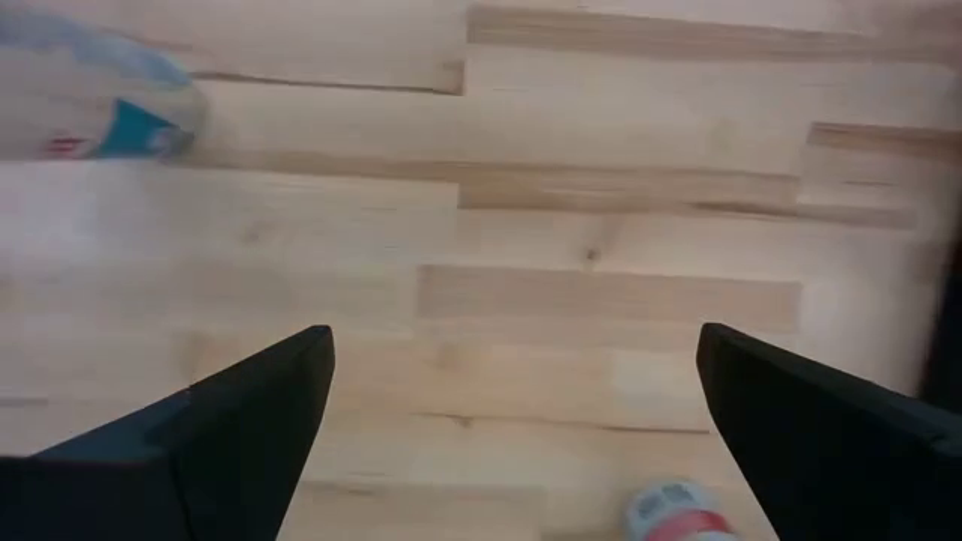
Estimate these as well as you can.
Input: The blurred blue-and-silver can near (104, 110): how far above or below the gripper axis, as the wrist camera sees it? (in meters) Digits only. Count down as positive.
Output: -0.044
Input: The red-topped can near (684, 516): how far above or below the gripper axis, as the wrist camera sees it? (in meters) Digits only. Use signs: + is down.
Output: 0.174
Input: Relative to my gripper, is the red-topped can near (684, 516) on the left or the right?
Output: right
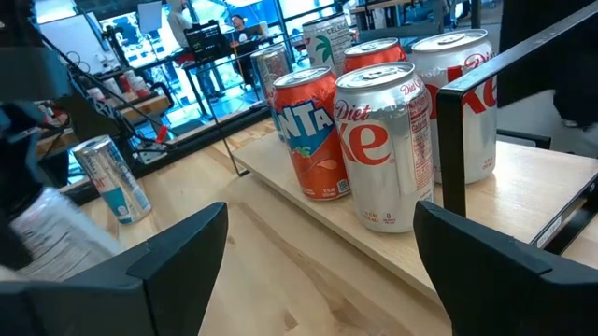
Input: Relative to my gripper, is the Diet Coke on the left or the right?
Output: right
